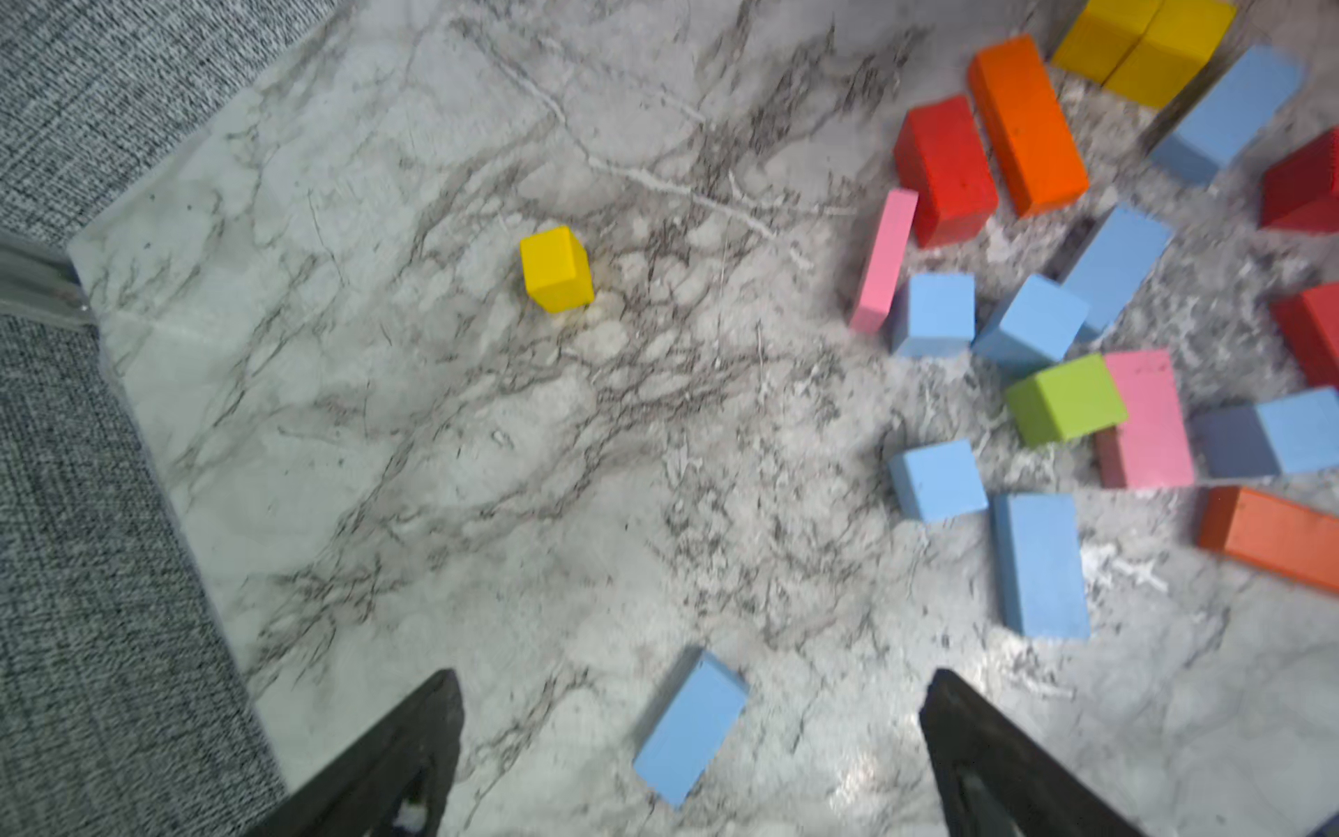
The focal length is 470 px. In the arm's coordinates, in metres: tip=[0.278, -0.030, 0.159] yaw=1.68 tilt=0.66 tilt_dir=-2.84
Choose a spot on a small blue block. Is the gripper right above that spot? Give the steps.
Small blue block: pixel (685, 739)
Going straight down, the gripper lands at: (727, 584)
Gap right in the picture ≈ -0.020 m
Gap up in the picture ≈ -0.063 m
Picture right, in the arm's axes = (cos(yaw), sin(yaw)) = (cos(1.68), sin(1.68)) = (-0.109, 0.994)
Picture up, in the arm's axes = (-sin(yaw), cos(yaw)) = (-0.994, -0.109)
Move = gap right × picture right + gap up × picture up = -0.020 × (-0.109, 0.994) + (-0.063) × (-0.994, -0.109) = (0.065, -0.013) m
New position = tip + move = (0.278, -0.030) + (0.065, -0.013) = (0.343, -0.043) m
Length of the move = √(0.065² + (-0.013)²) = 0.066 m
Lined up (within 0.02 m)? 0.066 ≥ 0.02, so no
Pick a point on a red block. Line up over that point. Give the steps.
Red block: pixel (936, 152)
Going straight down, the gripper lands at: (727, 584)
Gap right in the picture ≈ 0.107 m
Gap up in the picture ≈ 0.197 m
Picture right, in the arm's axes = (cos(yaw), sin(yaw)) = (cos(1.68), sin(1.68)) = (-0.109, 0.994)
Picture up, in the arm's axes = (-sin(yaw), cos(yaw)) = (-0.994, -0.109)
Move = gap right × picture right + gap up × picture up = 0.107 × (-0.109, 0.994) + 0.197 × (-0.994, -0.109) = (-0.207, 0.085) m
New position = tip + move = (0.278, -0.030) + (-0.207, 0.085) = (0.071, 0.055) m
Length of the move = √((-0.207)² + 0.085²) = 0.224 m
Lined up before moving (within 0.02 m)? 0.224 ≥ 0.02, so no
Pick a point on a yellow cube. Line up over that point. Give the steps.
Yellow cube: pixel (555, 266)
Going straight down, the gripper lands at: (727, 584)
Gap right in the picture ≈ -0.087 m
Gap up in the picture ≈ 0.156 m
Picture right, in the arm's axes = (cos(yaw), sin(yaw)) = (cos(1.68), sin(1.68)) = (-0.109, 0.994)
Picture up, in the arm's axes = (-sin(yaw), cos(yaw)) = (-0.994, -0.109)
Move = gap right × picture right + gap up × picture up = -0.087 × (-0.109, 0.994) + 0.156 × (-0.994, -0.109) = (-0.146, -0.103) m
New position = tip + move = (0.278, -0.030) + (-0.146, -0.103) = (0.132, -0.133) m
Length of the move = √((-0.146)² + (-0.103)²) = 0.179 m
Lined up before moving (within 0.02 m)? 0.179 ≥ 0.02, so no
